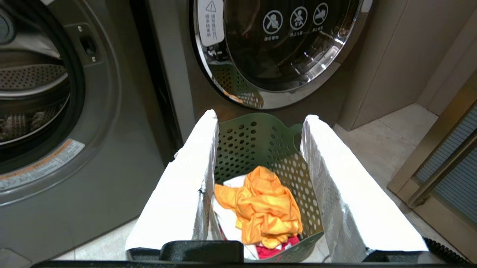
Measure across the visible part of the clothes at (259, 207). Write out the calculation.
Physical size ≈ 20.8 cm
Edges: (244, 179), (280, 243)
Size in pixels = √((280 - 244)² + (243 - 179)²) = 73 px
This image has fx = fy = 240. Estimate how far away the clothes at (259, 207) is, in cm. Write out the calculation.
Distance from the camera = focal length · physical size / size in pixels = 240 · 20.8 / 73 = 68.4 cm
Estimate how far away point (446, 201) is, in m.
0.717
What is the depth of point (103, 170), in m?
0.611
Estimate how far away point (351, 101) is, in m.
1.014
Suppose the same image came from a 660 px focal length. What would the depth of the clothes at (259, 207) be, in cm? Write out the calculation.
Distance from the camera = focal length · physical size / size in pixels = 660 · 20.8 / 73 = 188.1 cm
